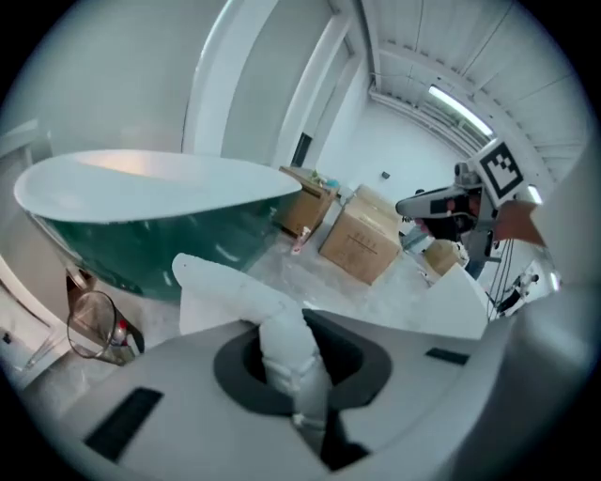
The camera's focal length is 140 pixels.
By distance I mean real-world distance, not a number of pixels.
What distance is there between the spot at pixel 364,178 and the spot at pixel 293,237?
2838 mm
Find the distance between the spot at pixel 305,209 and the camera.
1126 mm
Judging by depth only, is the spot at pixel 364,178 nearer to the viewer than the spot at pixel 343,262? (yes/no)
no
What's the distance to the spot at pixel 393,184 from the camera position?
2883 mm
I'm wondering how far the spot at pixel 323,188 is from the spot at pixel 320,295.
766 mm
